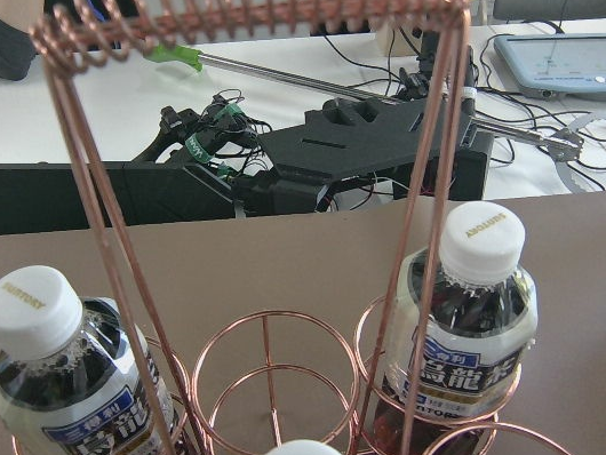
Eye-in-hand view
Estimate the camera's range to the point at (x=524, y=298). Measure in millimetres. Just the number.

224

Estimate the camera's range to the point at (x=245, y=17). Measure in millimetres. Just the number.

107

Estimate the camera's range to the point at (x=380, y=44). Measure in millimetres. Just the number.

1057

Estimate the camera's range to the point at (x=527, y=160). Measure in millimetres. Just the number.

780

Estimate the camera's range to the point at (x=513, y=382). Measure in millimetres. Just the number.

263

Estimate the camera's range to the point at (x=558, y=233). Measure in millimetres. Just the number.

513

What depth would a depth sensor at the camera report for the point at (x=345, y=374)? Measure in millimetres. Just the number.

402

